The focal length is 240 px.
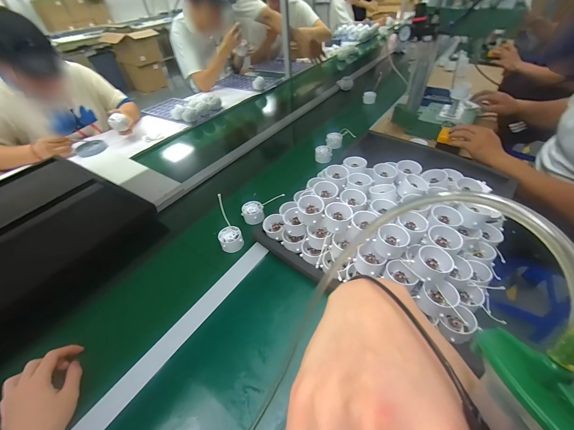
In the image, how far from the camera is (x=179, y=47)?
1.291 m

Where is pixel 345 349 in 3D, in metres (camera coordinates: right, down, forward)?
(0.030, 0.068, 0.124)

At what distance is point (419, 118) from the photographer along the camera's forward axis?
86.2 centimetres

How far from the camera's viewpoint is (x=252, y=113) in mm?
1399

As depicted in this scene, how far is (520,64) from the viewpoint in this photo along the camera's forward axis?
52.11 inches

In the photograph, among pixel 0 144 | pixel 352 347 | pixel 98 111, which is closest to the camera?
pixel 352 347

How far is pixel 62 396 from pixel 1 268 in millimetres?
306

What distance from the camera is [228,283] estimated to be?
0.512 meters

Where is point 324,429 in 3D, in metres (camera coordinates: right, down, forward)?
(0.016, 0.091, 0.103)

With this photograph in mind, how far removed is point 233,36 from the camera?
121.5 cm

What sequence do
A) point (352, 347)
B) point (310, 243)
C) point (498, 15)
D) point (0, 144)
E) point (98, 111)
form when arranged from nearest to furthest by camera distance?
point (352, 347) → point (310, 243) → point (498, 15) → point (0, 144) → point (98, 111)

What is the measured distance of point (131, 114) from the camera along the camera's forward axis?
1090mm

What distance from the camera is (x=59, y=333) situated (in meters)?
0.502

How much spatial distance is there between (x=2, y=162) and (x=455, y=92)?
5.155ft

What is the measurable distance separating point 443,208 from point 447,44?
5.340 feet

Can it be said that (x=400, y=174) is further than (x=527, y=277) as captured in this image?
No

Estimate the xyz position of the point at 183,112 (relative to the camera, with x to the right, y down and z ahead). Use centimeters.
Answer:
(-43.0, -42.6, 101.5)

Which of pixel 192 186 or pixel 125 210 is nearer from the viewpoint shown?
pixel 125 210

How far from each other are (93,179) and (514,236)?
127.1 cm

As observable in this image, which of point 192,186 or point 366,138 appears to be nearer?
point 192,186

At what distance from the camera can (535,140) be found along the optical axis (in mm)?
1580

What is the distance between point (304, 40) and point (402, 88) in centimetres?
88.4

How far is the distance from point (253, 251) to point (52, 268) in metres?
0.441
